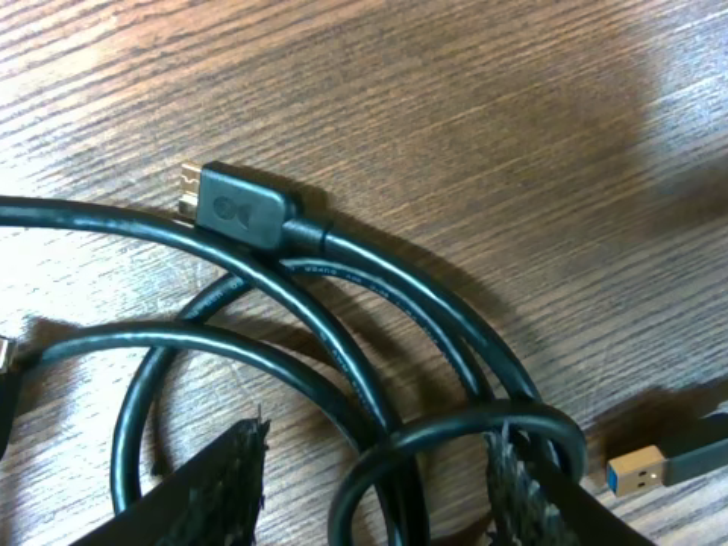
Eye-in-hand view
How far does the camera sit from point (381, 307)?
11.6 cm.
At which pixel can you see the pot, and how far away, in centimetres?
This image doesn't seem to have a pot in it.
Estimate the distance from the camera to the grained wooden table at (581, 123).
The camera is 11.9 cm from the grained wooden table at (581, 123).
Can you tell how far point (184, 429) is from the camera?
About 11.4 cm.
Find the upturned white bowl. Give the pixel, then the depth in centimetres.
I can't answer that: there isn't an upturned white bowl in the photo.
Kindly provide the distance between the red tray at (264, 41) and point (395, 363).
This image doesn't seem to have a red tray in it.
